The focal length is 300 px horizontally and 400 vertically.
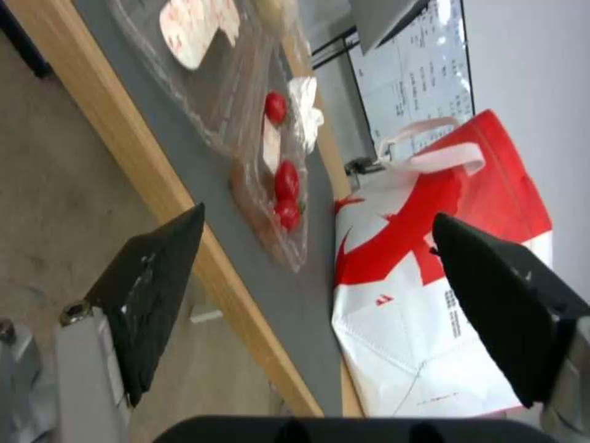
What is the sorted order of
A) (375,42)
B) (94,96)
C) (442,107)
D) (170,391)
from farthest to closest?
(442,107) → (375,42) → (170,391) → (94,96)

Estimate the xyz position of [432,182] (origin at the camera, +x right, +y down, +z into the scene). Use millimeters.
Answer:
(192, -42, 413)

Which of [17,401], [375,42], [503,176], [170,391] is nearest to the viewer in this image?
[17,401]

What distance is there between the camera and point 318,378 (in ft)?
1.038

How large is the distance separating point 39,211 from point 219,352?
2.736ft

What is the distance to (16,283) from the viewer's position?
73.3cm

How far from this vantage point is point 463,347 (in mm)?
385

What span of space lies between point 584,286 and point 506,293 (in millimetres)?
4512

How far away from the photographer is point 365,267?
0.409 m

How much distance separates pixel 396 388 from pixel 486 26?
109.35 inches

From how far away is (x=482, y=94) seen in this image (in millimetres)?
2623

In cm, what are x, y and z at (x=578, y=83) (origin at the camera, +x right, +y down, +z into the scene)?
(238.1, -87.1, 247.9)

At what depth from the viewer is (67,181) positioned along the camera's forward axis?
2.989 ft

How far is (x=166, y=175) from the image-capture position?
17.8 cm

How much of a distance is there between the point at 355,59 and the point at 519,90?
142.9cm

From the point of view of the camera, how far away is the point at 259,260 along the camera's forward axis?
0.257m

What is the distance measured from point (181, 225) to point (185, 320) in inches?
48.87

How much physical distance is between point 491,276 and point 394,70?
3125 mm

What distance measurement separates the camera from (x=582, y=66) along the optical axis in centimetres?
241.8

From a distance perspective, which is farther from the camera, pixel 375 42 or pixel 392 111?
pixel 392 111

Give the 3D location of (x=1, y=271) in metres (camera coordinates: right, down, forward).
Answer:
(-0.707, 0.088, 0.710)

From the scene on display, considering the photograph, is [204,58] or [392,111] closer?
[204,58]

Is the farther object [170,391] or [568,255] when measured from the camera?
[568,255]
